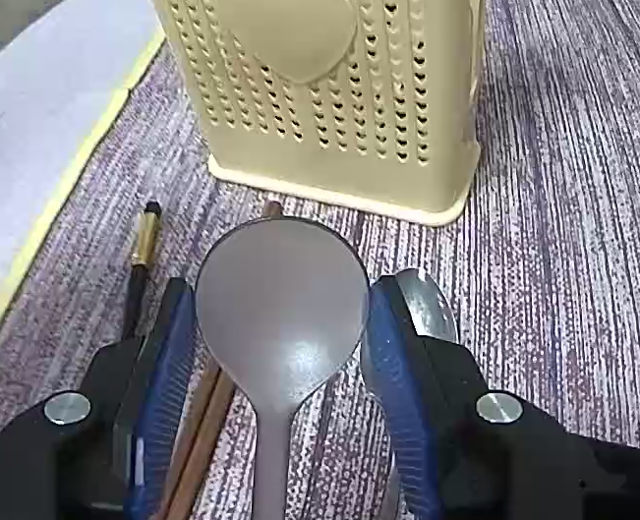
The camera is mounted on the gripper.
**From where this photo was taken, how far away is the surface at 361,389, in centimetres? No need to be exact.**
22

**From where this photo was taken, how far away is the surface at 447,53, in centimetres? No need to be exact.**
20

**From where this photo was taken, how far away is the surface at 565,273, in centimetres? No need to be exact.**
24

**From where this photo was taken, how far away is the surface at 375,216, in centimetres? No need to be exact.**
28

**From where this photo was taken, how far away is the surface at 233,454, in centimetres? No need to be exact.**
21

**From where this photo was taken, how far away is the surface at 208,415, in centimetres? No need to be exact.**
22

